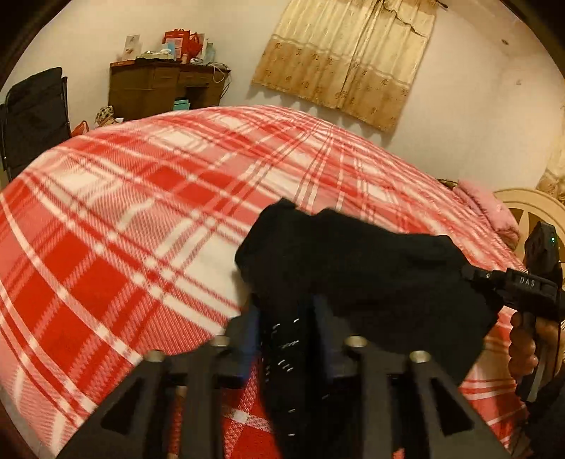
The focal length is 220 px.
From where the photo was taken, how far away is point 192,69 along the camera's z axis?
1.27m

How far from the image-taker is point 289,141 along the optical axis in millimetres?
440

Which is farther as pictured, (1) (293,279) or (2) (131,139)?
(2) (131,139)

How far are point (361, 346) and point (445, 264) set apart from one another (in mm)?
185

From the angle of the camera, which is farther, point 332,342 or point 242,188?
point 242,188

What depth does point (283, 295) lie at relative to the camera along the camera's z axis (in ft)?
0.38

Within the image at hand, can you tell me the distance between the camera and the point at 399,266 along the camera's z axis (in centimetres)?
15.2

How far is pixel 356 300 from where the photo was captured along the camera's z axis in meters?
0.13

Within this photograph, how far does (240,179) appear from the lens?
9.15 inches

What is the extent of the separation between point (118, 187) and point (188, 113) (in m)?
0.33

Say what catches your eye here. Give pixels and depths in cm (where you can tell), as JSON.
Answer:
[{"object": "red plaid bed", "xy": [141, 198], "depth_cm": 14.8}, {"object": "cream headboard", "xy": [530, 212]}, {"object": "black pants", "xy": [371, 272], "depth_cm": 13.8}, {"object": "brown dresser", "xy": [162, 88], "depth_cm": 110.5}]

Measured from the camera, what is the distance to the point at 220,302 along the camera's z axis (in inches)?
4.87

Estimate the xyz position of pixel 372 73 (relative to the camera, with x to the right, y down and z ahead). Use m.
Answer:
(0.830, -1.615, 1.461)

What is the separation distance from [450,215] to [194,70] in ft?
6.73

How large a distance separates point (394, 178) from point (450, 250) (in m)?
0.44

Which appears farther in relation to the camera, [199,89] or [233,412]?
[199,89]

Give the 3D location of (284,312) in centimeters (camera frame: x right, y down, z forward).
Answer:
(0.0, 3.5, 11.1)

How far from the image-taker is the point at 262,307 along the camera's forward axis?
11.2cm
